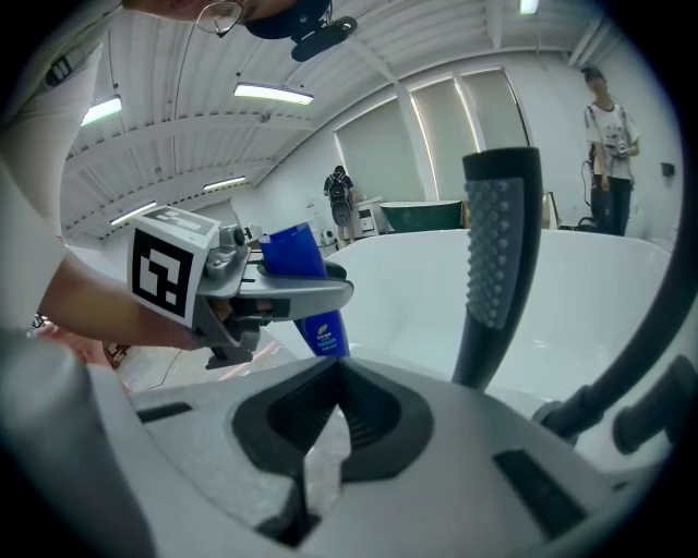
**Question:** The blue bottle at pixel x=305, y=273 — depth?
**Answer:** Around 168 millimeters.

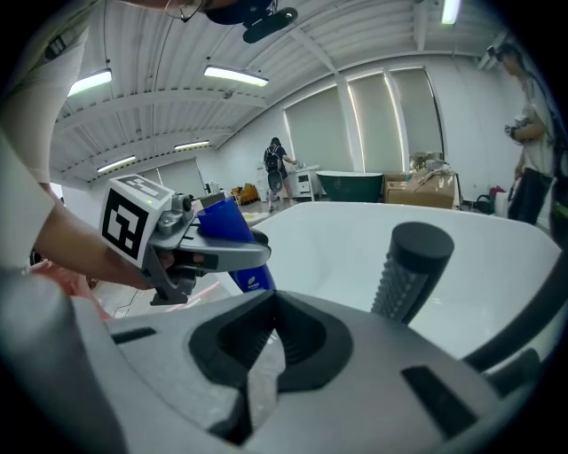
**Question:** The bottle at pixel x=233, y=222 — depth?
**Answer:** Around 167 millimeters.

